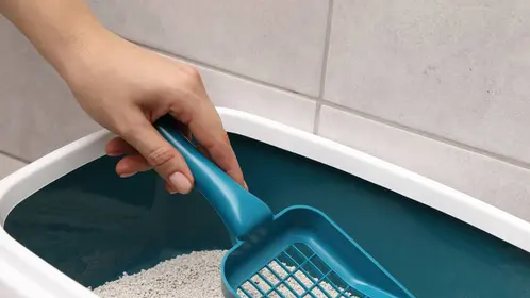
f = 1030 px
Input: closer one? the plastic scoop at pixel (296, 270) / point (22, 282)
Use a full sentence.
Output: Of the plastic scoop at pixel (296, 270) and point (22, 282), nearest the camera position is point (22, 282).
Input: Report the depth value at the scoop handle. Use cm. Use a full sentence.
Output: By my estimate, the scoop handle is 71.5 centimeters from the camera.
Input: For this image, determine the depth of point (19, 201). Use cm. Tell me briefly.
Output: In camera coordinates, point (19, 201) has a depth of 74.3 centimeters.
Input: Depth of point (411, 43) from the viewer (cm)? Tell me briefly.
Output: In camera coordinates, point (411, 43) has a depth of 73.8 centimeters.
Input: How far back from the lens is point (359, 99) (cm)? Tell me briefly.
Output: The depth of point (359, 99) is 78.5 centimeters.
